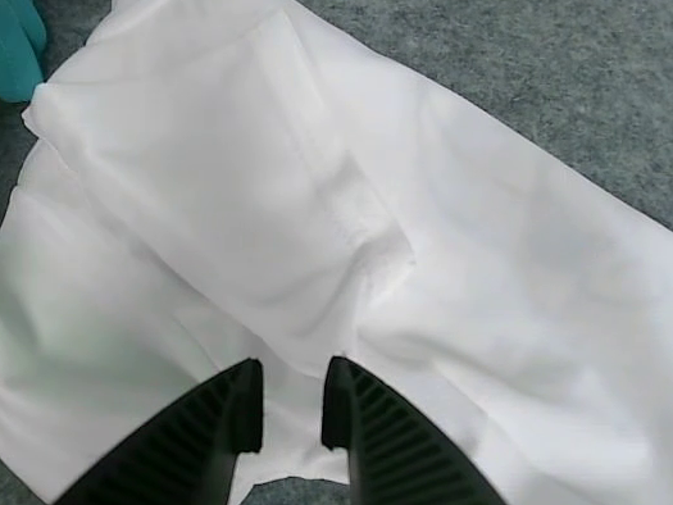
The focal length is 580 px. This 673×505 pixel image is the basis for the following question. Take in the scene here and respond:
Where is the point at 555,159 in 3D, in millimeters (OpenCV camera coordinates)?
(81, -34, 219)

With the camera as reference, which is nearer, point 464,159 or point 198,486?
point 198,486

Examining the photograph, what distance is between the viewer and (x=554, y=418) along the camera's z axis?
0.592 ft

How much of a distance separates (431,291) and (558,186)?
6.6 cm

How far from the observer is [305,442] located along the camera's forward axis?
0.174 metres

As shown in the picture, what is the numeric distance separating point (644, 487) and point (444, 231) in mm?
99

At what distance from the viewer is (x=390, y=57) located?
0.239 m

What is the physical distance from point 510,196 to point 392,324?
0.221 ft

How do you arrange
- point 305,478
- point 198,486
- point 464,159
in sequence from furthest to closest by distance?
1. point 464,159
2. point 305,478
3. point 198,486

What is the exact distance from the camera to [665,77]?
0.785 feet

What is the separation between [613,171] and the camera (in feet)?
0.725

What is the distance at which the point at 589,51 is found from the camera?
243 millimetres

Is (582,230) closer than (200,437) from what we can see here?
No

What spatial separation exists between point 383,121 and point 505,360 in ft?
0.305

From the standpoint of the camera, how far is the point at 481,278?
20.1 centimetres

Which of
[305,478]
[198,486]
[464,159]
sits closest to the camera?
[198,486]

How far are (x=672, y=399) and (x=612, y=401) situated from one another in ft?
0.064

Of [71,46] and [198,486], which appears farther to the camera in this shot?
[71,46]

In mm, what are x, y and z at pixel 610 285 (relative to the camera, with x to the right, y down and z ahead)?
(94, 11, 204)

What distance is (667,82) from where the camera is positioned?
239 mm

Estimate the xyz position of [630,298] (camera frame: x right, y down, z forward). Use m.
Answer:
(0.100, 0.016, 0.202)

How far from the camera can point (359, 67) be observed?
0.211 metres
